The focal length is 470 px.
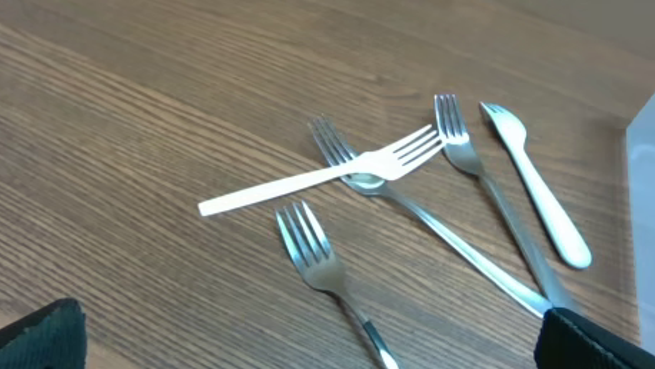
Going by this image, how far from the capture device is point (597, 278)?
11.90 inches

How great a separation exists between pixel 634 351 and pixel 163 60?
0.347m

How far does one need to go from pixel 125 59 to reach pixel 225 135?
0.352 ft

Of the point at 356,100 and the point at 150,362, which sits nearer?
the point at 150,362

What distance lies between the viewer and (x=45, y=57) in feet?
1.061

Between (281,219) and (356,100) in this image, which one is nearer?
(281,219)

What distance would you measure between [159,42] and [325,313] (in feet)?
0.835

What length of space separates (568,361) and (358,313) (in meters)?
0.161

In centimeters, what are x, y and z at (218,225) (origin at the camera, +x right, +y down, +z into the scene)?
(-6.3, 2.3, 26.5)

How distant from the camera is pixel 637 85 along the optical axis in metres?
0.485

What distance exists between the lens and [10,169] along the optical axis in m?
0.258

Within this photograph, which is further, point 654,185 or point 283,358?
point 654,185

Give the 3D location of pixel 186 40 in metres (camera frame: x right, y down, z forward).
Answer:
(-0.116, -0.118, 0.372)

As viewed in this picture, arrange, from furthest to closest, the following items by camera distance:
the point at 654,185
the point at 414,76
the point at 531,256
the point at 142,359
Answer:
the point at 414,76 > the point at 654,185 > the point at 531,256 > the point at 142,359

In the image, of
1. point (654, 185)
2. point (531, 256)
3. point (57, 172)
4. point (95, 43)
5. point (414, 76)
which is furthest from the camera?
point (414, 76)

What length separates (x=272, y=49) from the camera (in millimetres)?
389

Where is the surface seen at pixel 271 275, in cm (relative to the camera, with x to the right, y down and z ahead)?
(-3.1, 4.9, 25.3)

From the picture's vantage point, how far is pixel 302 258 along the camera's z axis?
262mm

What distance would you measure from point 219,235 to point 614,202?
292 mm

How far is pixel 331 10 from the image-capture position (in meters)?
0.454

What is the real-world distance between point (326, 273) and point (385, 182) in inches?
3.28

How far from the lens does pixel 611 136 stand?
1.354 feet

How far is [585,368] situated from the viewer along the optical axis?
83mm
